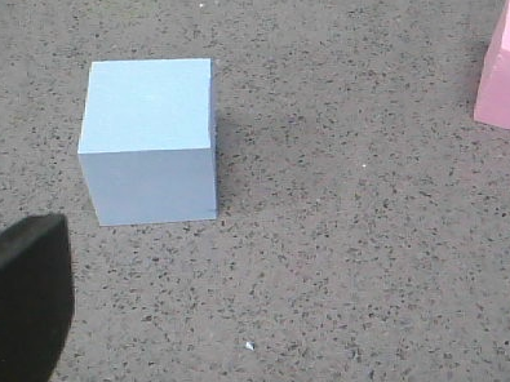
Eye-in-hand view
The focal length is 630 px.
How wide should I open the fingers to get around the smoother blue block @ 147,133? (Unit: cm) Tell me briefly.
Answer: Approximately 6.0 centimeters.
